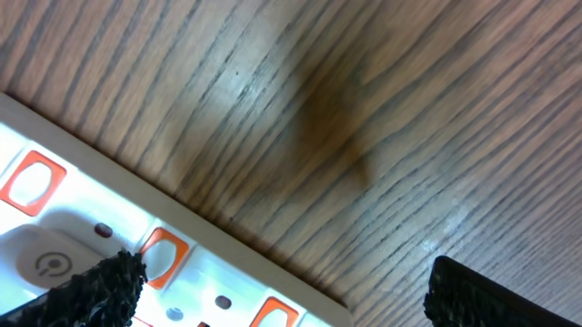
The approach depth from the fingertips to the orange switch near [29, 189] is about 2 cm.
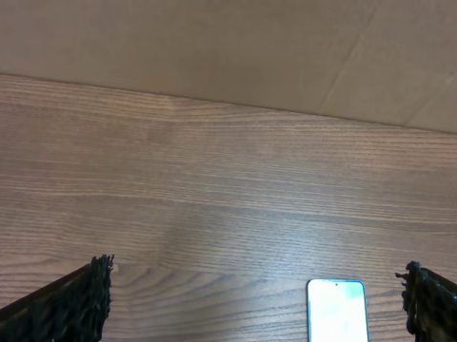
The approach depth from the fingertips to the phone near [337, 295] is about 22 cm.
